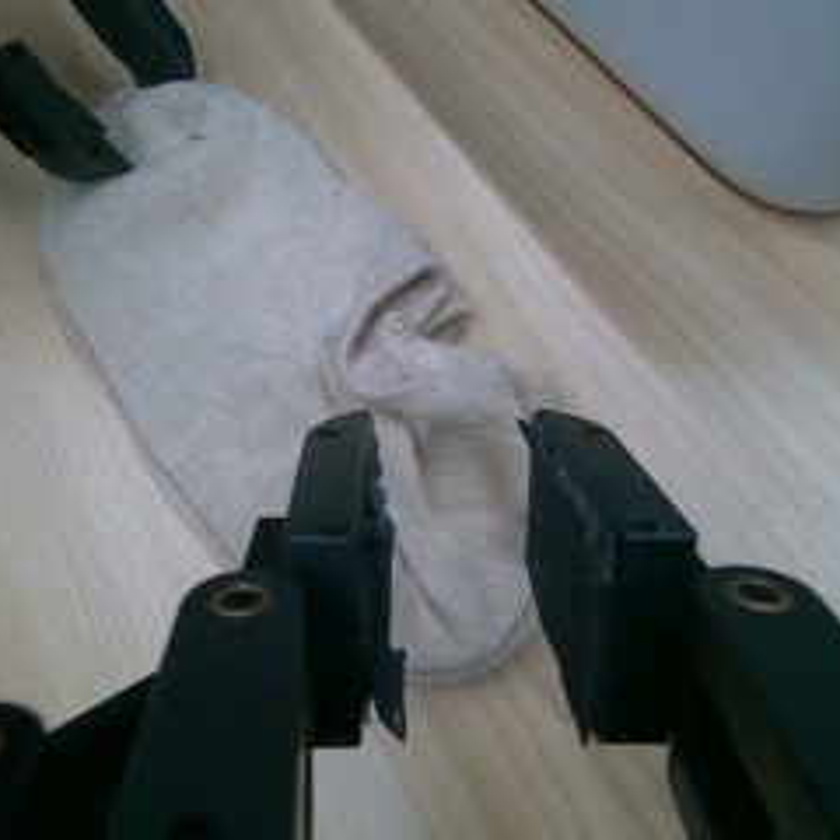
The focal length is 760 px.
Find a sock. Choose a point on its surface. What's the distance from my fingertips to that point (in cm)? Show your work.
Where the fingertips would meet: at (447, 464), depth ≈ 11.2 cm
Sock: at (260, 306), depth ≈ 19.5 cm
Forward = object depth − fingertip depth = 19.5 − 11.2 = 8.3 cm
Right of the fingertips ≈ -4.1 cm
Down from the fingertips ≈ -3.6 cm
Distance = √(forward² + right² + down²) = √(8.3² + (-4.1)² + (-3.6)²) = 9.9 cm
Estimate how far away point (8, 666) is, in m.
0.179
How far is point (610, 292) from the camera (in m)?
0.188
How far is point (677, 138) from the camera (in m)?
0.200
